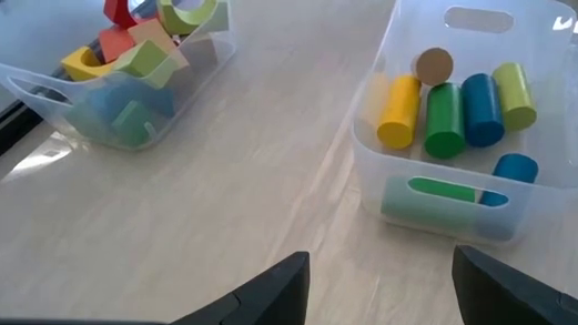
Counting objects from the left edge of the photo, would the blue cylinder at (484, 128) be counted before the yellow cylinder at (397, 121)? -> no
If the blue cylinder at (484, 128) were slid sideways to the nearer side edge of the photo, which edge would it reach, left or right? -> right
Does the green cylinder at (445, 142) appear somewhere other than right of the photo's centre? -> no
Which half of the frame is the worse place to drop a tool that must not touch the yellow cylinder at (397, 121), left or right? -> right
